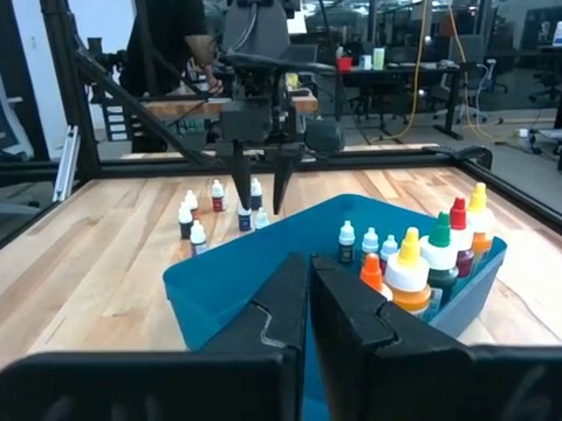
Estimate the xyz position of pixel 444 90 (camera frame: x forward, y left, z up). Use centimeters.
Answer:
(391.7, -167.7, 123.3)

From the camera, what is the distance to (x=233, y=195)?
0.654 m

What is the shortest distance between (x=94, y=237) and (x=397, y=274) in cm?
43.0

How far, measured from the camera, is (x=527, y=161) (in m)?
3.745

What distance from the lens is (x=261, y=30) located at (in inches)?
13.65

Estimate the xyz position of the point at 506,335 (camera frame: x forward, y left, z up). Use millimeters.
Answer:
(323, -191, -106)

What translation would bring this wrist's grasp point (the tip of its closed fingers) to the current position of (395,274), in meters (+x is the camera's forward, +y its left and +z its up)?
(0.140, -0.065, -0.023)

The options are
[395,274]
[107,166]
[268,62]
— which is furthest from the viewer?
[107,166]

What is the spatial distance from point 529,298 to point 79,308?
1.445 feet

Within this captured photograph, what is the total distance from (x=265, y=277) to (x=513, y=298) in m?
0.242

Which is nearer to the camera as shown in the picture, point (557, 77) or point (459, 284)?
point (459, 284)

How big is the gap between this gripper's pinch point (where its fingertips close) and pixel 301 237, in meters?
0.304

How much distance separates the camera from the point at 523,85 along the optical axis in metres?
4.030

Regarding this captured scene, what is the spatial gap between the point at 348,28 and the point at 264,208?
3327 mm

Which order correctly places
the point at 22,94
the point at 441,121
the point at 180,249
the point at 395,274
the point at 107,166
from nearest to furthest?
1. the point at 395,274
2. the point at 180,249
3. the point at 107,166
4. the point at 22,94
5. the point at 441,121

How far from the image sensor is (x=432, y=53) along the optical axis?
143.69 inches

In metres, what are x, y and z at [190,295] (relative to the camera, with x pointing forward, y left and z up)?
(0.329, 0.079, -0.073)

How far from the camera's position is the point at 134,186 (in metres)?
0.723

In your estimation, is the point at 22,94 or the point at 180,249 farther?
the point at 22,94

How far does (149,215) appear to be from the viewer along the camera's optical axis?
590 mm

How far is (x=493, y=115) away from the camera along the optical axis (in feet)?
13.972

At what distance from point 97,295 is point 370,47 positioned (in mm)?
3474

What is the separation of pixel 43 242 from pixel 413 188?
57.9 centimetres

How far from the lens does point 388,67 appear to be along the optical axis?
334.3 centimetres

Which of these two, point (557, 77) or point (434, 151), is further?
point (557, 77)

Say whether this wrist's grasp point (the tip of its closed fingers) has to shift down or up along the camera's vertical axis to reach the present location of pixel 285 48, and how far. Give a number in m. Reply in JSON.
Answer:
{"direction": "up", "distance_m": 0.167}

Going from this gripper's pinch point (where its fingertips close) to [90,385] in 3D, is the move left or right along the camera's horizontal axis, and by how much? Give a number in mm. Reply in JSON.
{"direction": "left", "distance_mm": 26}
